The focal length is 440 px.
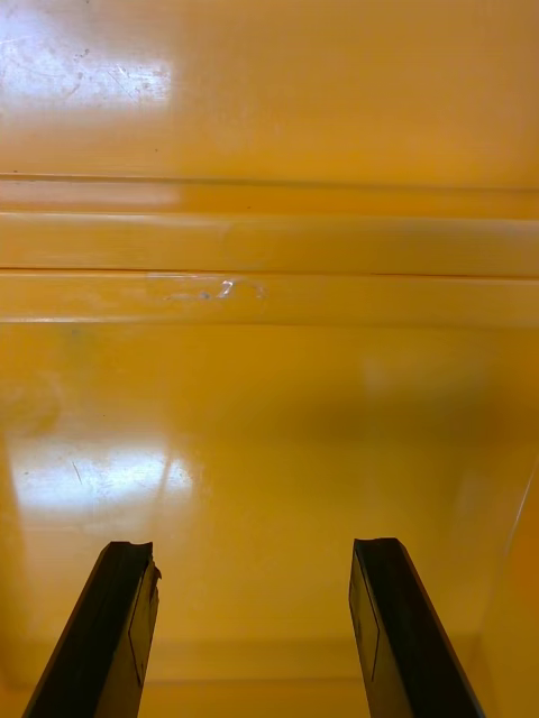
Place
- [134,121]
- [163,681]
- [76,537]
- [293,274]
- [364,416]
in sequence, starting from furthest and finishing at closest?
[163,681] > [76,537] > [364,416] > [134,121] > [293,274]

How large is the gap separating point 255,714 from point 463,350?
25.8 cm

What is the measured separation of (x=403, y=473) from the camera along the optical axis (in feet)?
0.723

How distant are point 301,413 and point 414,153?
0.118m

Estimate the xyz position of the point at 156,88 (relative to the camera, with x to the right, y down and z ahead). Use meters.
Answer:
(-0.036, -0.091, 0.153)

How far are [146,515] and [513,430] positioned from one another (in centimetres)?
18.7

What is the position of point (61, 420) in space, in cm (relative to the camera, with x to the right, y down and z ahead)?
(-9.1, 3.3, 20.1)

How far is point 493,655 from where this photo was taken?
0.855 feet

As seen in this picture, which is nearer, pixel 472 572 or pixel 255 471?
pixel 255 471

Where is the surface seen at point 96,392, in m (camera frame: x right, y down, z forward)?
(-0.073, 0.020, 0.196)

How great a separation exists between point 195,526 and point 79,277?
0.529 ft

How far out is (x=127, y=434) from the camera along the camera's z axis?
0.205 meters

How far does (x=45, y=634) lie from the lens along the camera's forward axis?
0.258 meters

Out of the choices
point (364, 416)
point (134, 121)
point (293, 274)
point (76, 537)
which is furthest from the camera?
point (76, 537)

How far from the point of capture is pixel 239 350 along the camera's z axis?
0.191 meters

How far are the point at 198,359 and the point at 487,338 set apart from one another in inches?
5.02

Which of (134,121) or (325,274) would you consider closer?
(325,274)

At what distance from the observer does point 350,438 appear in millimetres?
211

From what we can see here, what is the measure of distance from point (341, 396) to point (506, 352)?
0.076 meters

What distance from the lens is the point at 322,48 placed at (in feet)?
0.494

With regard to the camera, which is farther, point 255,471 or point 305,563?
point 305,563

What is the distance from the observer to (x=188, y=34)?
14.8 centimetres

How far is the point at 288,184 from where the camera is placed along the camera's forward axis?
167 mm
